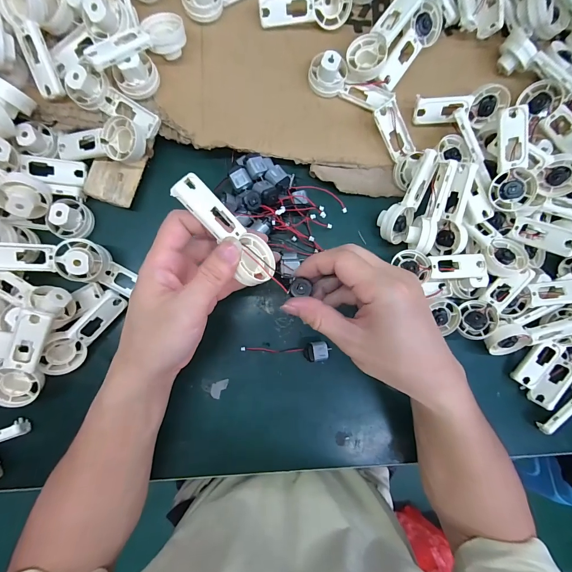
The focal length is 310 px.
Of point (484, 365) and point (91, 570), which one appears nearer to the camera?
point (91, 570)

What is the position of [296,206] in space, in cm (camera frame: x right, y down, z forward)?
(1.1, -8.2, 33.0)

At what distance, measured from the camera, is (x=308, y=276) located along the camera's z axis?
0.244 metres

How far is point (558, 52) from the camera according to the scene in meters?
0.334

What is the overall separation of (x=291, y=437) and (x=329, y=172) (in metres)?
0.288

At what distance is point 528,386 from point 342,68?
0.392 m

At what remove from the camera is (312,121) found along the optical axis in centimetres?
33.4

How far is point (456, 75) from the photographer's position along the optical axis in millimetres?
352

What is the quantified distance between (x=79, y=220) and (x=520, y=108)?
0.434m

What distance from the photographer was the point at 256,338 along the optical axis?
1.093 ft

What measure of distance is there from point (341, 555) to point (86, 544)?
21.2cm

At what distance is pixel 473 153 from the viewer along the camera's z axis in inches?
12.69

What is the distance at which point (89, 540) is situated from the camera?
255 mm

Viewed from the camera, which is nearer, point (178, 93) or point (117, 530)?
point (117, 530)

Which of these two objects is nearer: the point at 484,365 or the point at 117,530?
the point at 117,530

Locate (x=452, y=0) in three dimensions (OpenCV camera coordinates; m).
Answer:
(0.179, -0.306, 0.345)

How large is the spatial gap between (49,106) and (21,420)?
0.310 m

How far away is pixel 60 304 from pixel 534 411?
1.620ft

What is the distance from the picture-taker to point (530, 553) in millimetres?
257

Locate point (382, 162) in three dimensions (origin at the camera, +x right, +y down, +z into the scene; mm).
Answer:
(106, -134, 346)

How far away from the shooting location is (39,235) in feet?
1.072
